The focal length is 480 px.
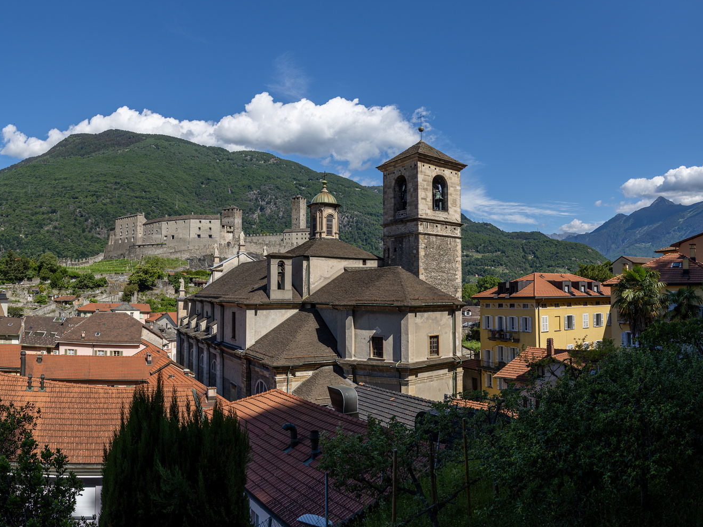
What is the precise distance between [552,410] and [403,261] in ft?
70.7

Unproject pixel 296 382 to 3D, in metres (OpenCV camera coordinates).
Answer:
(-2.46, 5.19, 20.87)

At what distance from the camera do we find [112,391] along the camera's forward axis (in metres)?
14.5

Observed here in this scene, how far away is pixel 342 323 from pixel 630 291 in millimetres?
14009

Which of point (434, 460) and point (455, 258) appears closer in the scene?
point (434, 460)

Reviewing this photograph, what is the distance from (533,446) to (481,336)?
36.7 meters

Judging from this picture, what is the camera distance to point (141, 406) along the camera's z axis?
24.0 feet

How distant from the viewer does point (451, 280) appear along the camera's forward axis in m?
28.6

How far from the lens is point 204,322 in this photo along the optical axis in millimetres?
31175

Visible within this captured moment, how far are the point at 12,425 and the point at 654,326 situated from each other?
59.8 ft

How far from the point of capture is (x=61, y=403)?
45.1ft

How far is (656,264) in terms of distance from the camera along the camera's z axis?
36.8 m

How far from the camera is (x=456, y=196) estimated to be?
96.1 feet

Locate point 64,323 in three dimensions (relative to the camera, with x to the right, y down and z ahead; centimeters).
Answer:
(-3214, 667, 5178)

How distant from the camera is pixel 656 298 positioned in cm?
2337

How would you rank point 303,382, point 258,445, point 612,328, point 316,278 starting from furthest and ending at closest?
point 612,328
point 316,278
point 303,382
point 258,445

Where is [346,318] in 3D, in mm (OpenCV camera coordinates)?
(-243, 2490, 21787)

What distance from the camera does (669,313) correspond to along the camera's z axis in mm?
22508

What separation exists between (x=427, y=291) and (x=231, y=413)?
50.5 ft

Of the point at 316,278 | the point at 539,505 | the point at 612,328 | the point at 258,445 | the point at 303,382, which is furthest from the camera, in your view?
the point at 612,328

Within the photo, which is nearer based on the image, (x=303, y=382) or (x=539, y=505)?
(x=539, y=505)

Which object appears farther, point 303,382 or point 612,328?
point 612,328

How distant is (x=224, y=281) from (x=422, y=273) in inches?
563
